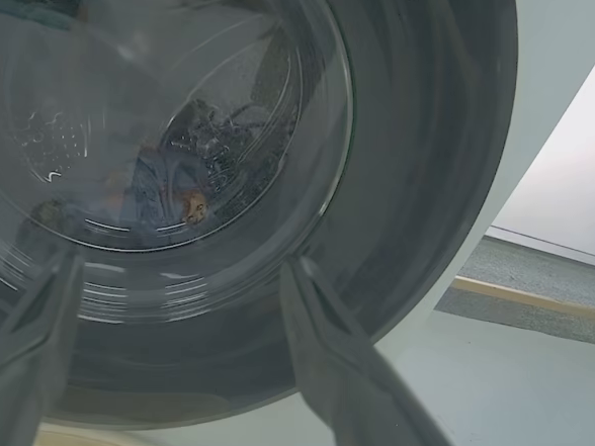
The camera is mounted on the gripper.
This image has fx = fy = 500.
distance camera to the spot at (450,108): 347 mm.
the spot at (59,431)/the spot at (503,246) farther from lens: The spot at (503,246).
the spot at (321,221) depth estimate: 411 mm.
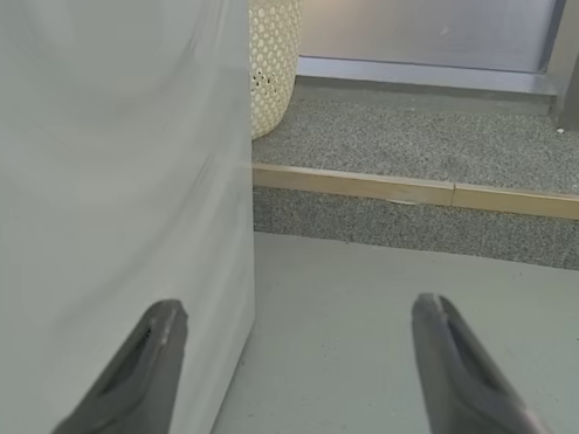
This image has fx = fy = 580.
distance camera to the spot at (57,247): 269 mm.
the spot at (12,54)/the cream perforated laundry hamper @ (275,36) farther from lens: The cream perforated laundry hamper @ (275,36).
the spot at (528,207) depth estimate: 842 mm.
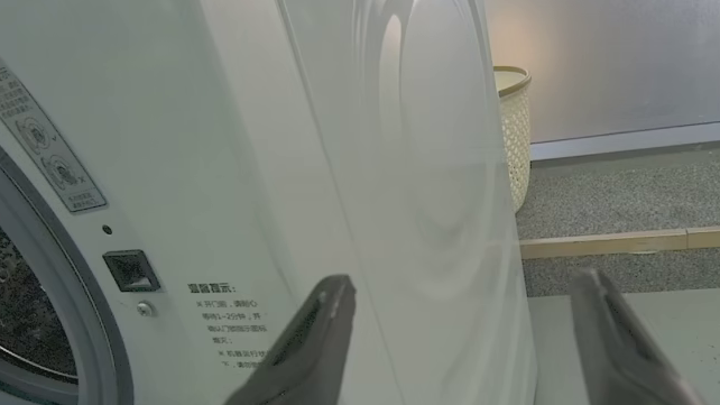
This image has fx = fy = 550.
distance camera to the spot at (28,350): 542 mm.
the spot at (138,332)/the spot at (354,401) farther from lens: The spot at (138,332).
the spot at (22,291) depth estimate: 556 mm.
